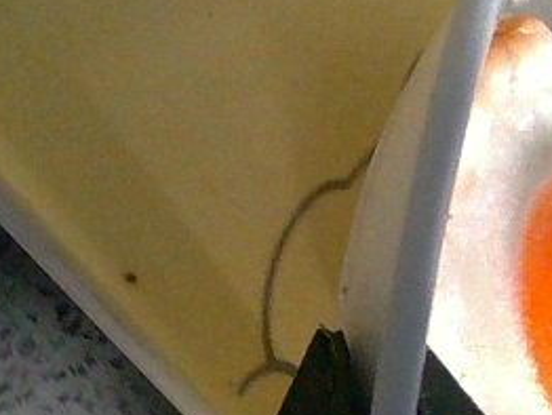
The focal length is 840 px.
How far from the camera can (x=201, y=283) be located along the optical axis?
0.117 metres

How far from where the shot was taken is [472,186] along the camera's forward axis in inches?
4.68

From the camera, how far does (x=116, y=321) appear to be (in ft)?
0.369

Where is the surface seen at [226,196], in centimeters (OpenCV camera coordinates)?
(-0.7, -0.2, 11.9)

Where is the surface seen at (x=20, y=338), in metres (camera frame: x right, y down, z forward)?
(-0.033, 0.017, 0.109)

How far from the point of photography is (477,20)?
2.77 inches

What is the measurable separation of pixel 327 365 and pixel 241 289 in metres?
0.031

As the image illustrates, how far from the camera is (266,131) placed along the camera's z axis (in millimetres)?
124

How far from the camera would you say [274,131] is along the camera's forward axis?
126 mm

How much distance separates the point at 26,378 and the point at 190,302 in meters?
0.024

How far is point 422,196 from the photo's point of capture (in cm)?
7.1

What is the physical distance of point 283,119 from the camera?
127mm

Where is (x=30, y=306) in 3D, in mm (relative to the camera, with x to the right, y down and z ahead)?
(-31, 13, 108)

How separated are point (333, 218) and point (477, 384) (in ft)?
0.117

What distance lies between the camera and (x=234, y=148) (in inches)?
4.73
